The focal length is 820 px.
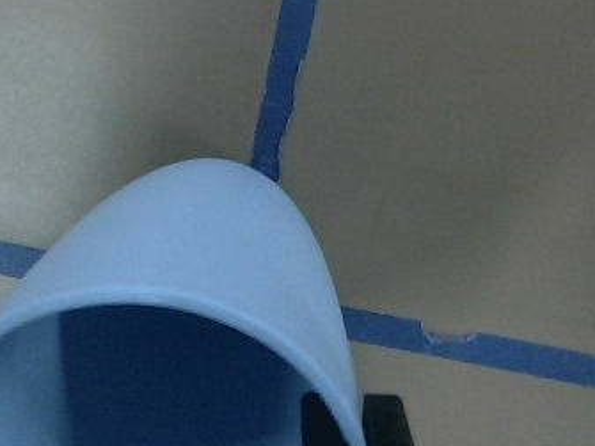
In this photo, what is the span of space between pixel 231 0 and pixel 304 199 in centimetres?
6.0

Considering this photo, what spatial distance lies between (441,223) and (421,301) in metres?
0.024

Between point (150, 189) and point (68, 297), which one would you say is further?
point (150, 189)

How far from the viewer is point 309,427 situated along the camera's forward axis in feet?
0.491

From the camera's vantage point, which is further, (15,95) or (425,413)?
(425,413)

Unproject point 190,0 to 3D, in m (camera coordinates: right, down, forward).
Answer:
(-0.030, -0.062, 0.226)

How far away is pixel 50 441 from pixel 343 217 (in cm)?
10.0

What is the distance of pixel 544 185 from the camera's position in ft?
0.780

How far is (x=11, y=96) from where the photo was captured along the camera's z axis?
0.232 m

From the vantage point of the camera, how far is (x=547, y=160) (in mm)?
236

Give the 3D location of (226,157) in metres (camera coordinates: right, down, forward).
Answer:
(-0.020, -0.019, 0.236)

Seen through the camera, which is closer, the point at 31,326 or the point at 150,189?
the point at 31,326

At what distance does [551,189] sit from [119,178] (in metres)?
0.124

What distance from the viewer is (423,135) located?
235 millimetres

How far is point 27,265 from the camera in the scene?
0.242m

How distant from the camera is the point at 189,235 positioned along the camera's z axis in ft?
0.537

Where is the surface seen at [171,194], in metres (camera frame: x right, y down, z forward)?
(-0.030, -0.007, 0.199)

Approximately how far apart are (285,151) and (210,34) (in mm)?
39

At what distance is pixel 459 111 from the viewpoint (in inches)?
9.18

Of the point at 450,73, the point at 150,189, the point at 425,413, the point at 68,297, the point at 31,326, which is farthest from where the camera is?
the point at 425,413

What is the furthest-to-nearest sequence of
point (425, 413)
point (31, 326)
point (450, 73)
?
point (425, 413) > point (450, 73) > point (31, 326)

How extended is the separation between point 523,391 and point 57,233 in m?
0.145

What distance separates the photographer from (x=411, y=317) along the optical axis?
0.246m
